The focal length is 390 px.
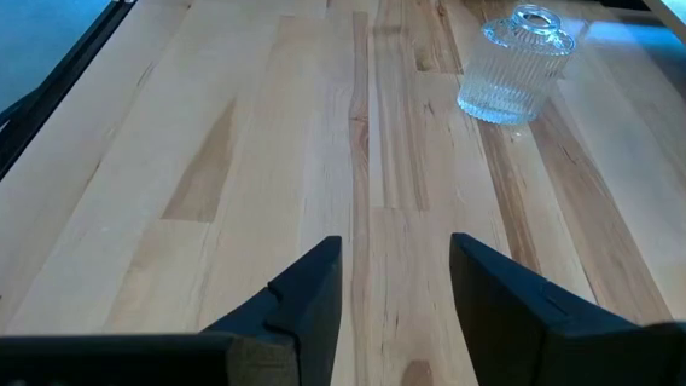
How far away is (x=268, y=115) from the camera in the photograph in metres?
0.299

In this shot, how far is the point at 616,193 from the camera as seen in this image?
0.898ft

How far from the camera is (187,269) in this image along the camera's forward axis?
0.219m

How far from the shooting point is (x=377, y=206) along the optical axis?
25.3 centimetres

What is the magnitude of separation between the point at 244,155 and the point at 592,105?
30.1 centimetres

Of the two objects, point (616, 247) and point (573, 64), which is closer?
point (616, 247)

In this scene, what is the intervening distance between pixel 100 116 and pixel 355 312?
230 millimetres

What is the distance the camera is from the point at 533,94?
29.3cm

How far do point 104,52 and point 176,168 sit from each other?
155 millimetres

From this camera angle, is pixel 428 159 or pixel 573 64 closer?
pixel 428 159

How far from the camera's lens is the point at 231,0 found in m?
0.402

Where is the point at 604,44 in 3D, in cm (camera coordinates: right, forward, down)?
(28.3, 40.3, -16.0)

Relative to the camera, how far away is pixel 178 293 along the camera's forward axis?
211mm

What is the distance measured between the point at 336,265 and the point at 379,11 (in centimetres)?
38.6

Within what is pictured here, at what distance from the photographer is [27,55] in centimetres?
32.3

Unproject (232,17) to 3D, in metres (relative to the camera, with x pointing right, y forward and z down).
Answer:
(-0.107, 0.381, -0.171)

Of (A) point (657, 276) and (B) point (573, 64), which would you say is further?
(B) point (573, 64)
